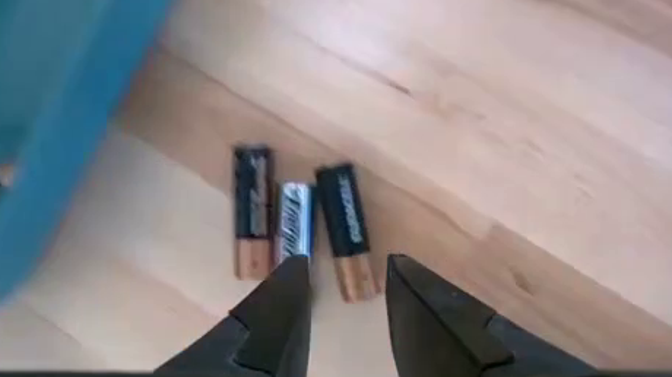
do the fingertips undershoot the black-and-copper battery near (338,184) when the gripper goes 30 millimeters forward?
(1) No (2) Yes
2
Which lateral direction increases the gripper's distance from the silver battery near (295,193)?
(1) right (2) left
1
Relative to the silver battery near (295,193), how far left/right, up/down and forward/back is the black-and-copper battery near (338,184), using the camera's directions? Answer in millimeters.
right 15 millimeters, up 3 millimeters and back 1 millimeter
